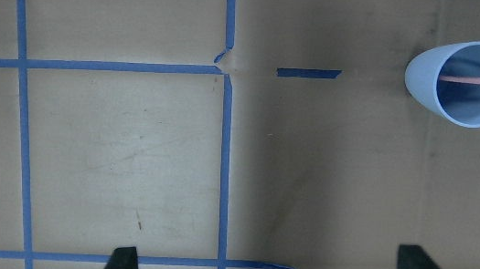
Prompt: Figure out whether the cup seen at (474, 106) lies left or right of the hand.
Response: right

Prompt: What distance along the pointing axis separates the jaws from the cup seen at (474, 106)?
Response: about 27.6cm

